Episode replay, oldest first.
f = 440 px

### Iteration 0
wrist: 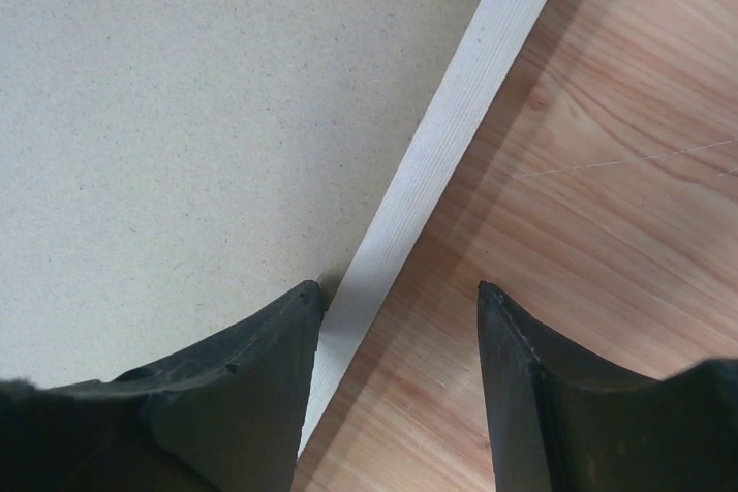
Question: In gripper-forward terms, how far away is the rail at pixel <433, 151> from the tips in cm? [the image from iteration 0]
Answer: 2.8 centimeters


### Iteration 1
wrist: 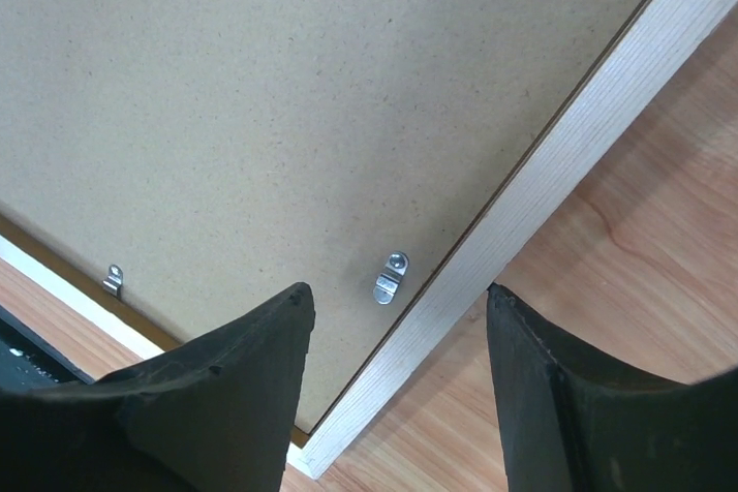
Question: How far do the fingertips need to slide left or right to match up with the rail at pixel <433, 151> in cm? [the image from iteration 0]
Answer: right 1.2 centimeters

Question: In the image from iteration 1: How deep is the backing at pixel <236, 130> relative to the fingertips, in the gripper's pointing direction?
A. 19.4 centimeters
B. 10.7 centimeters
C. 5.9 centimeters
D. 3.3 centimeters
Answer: C

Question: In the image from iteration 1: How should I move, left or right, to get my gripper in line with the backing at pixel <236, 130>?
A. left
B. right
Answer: A

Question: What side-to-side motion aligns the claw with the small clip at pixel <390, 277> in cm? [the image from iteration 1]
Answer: left 0.3 centimeters

